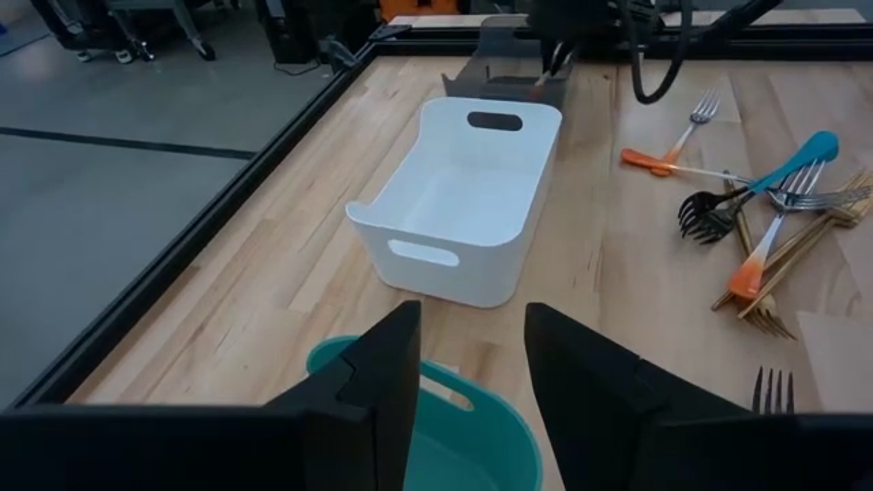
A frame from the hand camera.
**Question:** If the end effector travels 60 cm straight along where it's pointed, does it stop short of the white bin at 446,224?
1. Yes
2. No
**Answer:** 2. No

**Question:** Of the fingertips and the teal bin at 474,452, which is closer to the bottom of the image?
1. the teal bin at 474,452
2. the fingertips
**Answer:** 1. the teal bin at 474,452

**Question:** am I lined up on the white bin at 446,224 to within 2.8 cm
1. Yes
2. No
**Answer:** 2. No

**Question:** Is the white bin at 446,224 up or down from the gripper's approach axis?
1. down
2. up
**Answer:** 1. down

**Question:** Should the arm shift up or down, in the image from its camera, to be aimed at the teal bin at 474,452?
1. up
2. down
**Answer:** 2. down

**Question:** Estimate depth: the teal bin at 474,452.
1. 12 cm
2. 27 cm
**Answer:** 2. 27 cm

